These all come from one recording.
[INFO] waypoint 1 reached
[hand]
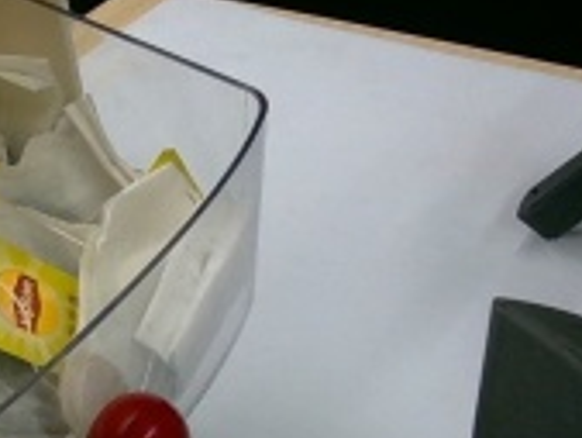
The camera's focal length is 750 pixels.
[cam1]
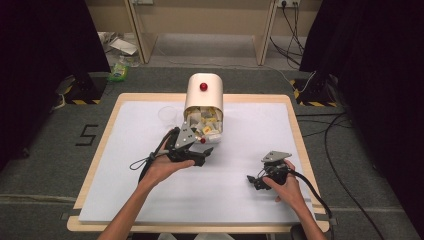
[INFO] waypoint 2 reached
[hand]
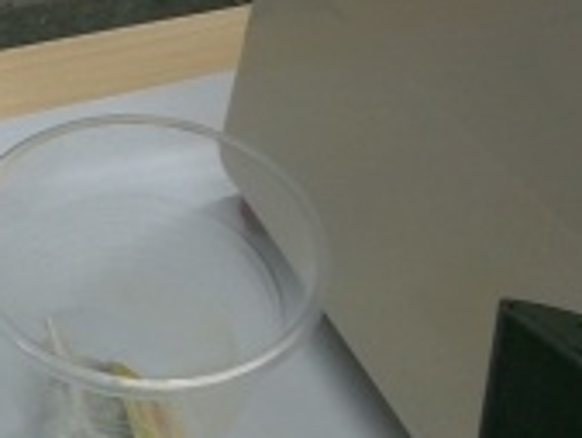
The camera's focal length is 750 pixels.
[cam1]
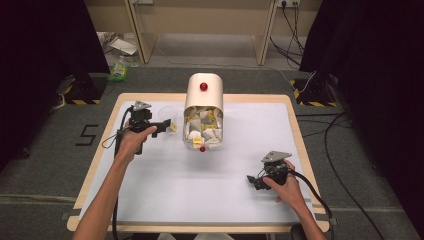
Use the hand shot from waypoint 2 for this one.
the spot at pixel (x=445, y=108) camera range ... 17.8 cm
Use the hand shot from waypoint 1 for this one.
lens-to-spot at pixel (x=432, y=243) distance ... 34.9 cm
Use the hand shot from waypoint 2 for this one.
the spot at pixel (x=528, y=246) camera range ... 16.7 cm
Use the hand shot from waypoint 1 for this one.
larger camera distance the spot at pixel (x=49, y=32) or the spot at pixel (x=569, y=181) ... the spot at pixel (x=569, y=181)
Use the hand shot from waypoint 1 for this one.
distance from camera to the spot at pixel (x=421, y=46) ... 48.8 cm
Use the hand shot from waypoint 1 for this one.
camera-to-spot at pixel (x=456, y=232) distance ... 35.4 cm
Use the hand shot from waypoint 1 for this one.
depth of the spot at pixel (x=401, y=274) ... 33.4 cm
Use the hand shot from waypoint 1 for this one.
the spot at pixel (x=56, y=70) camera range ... 17.9 cm
